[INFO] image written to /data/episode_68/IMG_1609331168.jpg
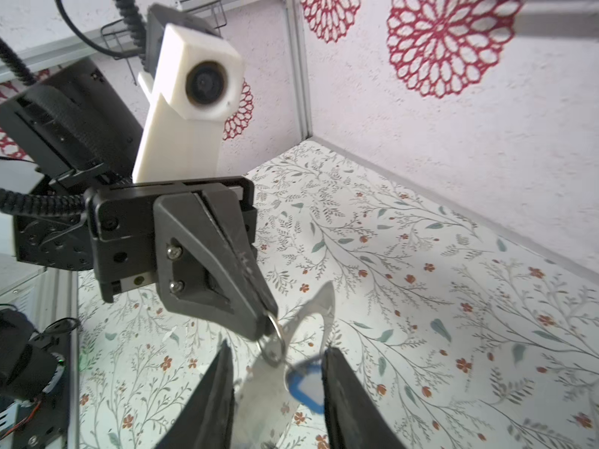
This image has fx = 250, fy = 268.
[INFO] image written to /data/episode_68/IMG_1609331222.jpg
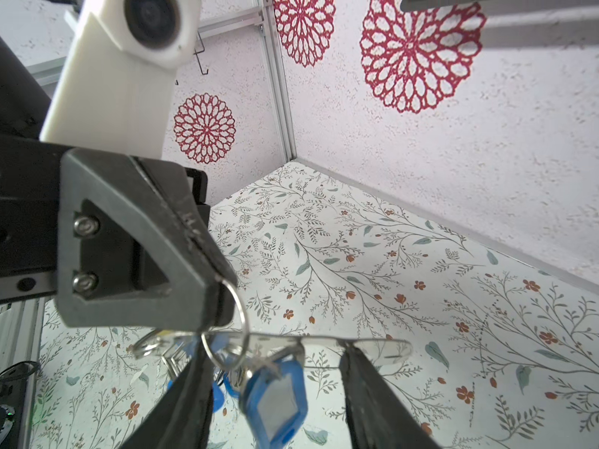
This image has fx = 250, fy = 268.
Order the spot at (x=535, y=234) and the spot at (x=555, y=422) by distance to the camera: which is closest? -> the spot at (x=555, y=422)
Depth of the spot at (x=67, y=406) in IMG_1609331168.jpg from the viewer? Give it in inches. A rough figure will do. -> approx. 14 inches
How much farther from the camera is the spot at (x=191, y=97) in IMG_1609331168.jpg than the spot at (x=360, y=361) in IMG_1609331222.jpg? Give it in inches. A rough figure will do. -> 1 inch
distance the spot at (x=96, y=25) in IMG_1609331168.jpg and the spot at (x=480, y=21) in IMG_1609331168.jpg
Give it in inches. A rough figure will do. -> approx. 26 inches
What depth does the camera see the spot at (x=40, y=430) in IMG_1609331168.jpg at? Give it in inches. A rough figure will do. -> approx. 13 inches
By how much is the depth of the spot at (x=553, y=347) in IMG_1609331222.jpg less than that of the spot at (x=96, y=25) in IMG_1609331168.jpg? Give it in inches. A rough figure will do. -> 4 inches
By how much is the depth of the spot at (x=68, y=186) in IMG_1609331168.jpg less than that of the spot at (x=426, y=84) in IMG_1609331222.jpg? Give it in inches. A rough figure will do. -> 11 inches
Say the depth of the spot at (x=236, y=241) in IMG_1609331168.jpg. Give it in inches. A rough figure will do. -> approx. 5 inches
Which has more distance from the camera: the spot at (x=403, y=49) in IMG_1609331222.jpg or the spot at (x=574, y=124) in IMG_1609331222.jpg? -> the spot at (x=403, y=49) in IMG_1609331222.jpg
